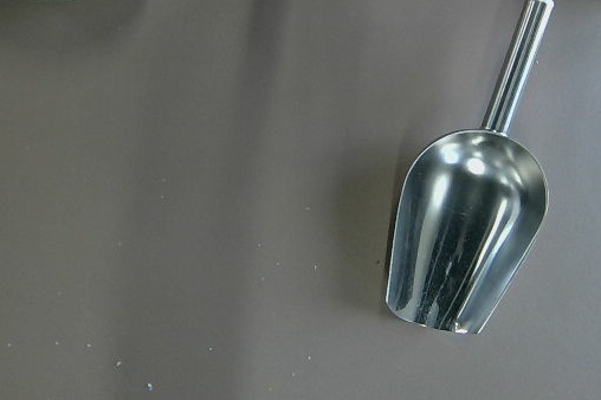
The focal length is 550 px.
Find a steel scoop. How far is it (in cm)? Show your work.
Location: (473, 202)
Endpoints: (436, 141), (545, 190)
Size in the image = √((545 − 436)² + (190 − 141)²) = 120 px
Real size ≈ 7.9 cm
Depth = focal length × real size ÷ size in the image = 550 × 7.9 ÷ 120 = 36.2 cm
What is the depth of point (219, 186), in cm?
39.6
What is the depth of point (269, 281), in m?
0.394
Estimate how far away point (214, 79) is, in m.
0.401
